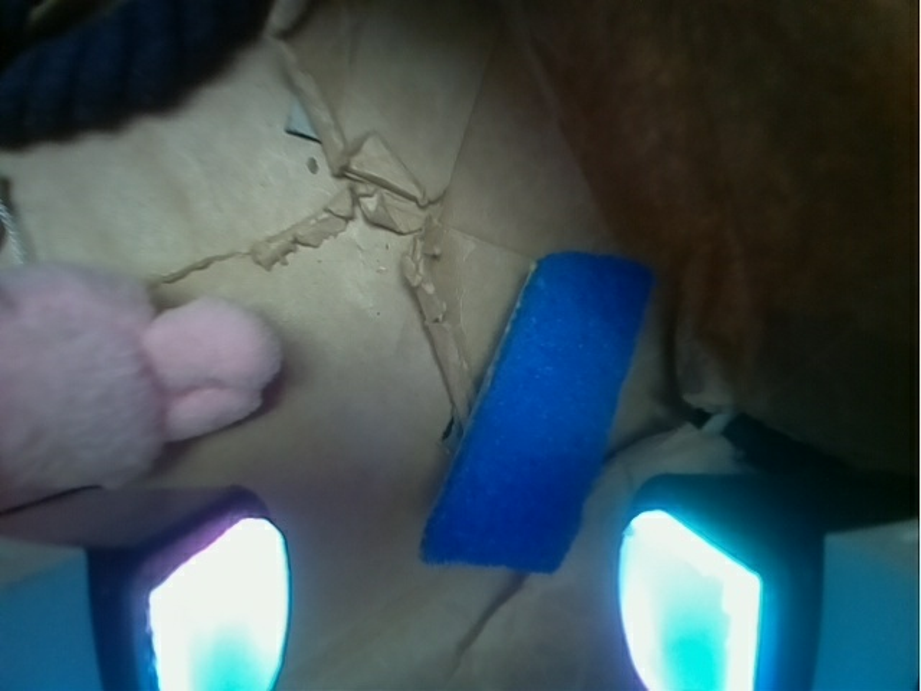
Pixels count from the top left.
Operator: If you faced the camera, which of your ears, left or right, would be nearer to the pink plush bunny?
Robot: right
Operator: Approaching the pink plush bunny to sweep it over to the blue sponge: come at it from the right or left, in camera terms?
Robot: left
